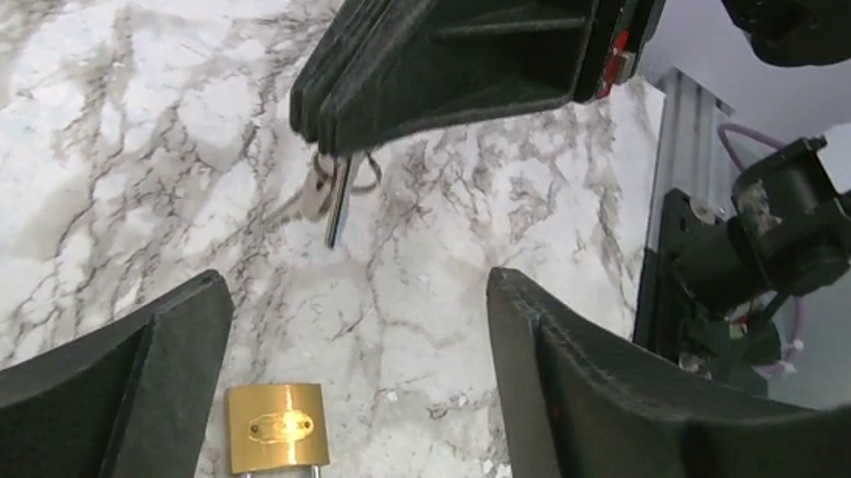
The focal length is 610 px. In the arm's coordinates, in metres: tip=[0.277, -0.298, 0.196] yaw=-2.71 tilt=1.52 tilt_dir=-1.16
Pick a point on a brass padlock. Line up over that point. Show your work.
Brass padlock: at (275, 419)
Spot straight below the gripper: (209, 462)
Gap right in the image: about 0.025 m
Gap up in the image: about 0.017 m
Image right, in the arm's axes = (cos(yaw), sin(yaw)) = (cos(-2.71), sin(-2.71)) = (-0.908, -0.418)
Image up, in the arm's axes = (-sin(yaw), cos(yaw)) = (0.418, -0.908)
Move = gap right * image right + gap up * image up = 0.025 * (-0.908, -0.418) + 0.017 * (0.418, -0.908) = (-0.016, -0.026) m
Goal = tip + move = (0.277, -0.298) + (-0.016, -0.026) = (0.261, -0.324) m
Distance to move = sqrt((-0.016)^2 + (-0.026)^2) = 0.031 m
Lined up already (within 0.02 m)? 0.031 >= 0.02, so no
